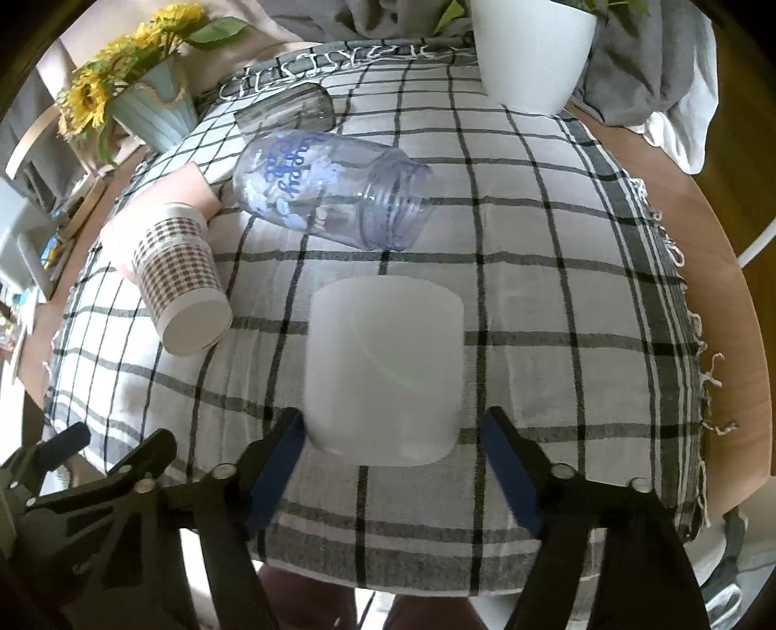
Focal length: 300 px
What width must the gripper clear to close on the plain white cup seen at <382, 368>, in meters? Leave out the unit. 0.059
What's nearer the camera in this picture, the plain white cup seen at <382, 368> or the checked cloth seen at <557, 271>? plain white cup
